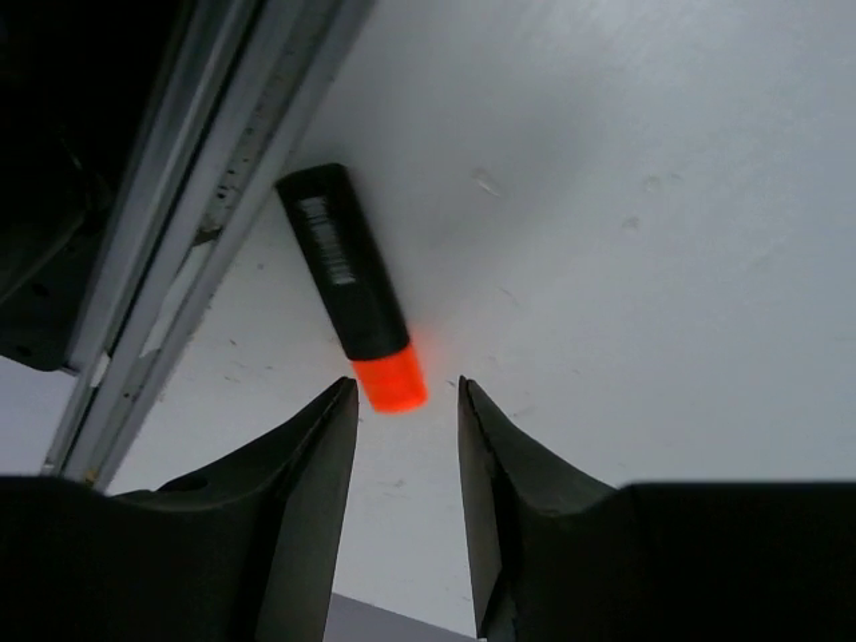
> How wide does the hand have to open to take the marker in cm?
2.5 centimeters
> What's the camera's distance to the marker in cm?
16.8 centimeters
